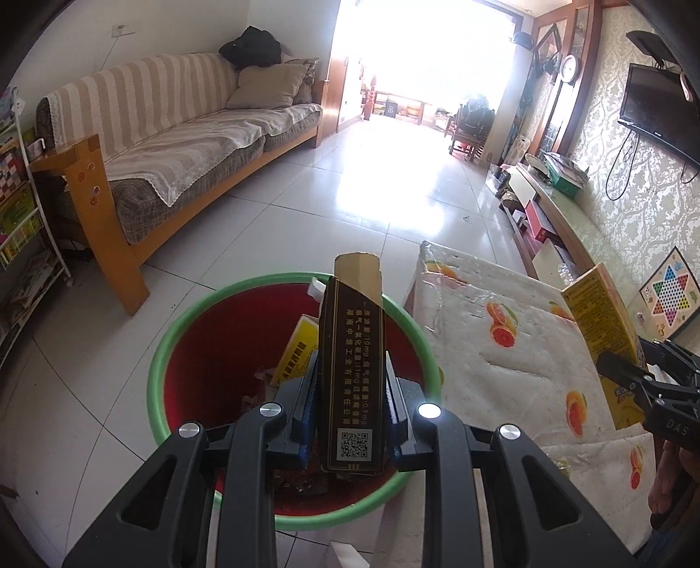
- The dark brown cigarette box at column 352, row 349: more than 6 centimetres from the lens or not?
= Yes
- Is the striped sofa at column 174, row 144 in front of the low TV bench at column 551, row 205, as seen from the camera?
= Yes
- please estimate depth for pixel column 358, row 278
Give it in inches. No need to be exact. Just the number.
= 4
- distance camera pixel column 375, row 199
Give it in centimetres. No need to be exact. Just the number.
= 144
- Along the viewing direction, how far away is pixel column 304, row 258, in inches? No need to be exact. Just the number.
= 39
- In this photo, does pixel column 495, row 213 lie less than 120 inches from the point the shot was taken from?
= Yes
